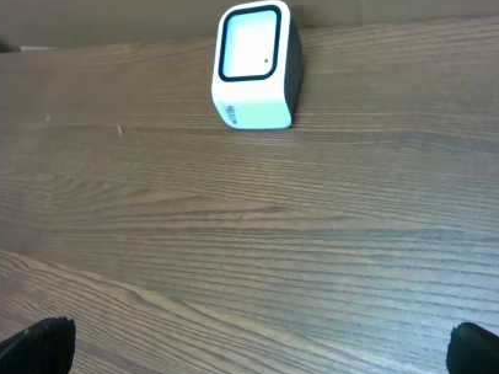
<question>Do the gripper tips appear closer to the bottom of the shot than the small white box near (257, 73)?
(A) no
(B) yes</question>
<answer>(B)</answer>
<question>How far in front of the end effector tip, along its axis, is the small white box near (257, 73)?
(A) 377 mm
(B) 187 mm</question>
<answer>(A)</answer>
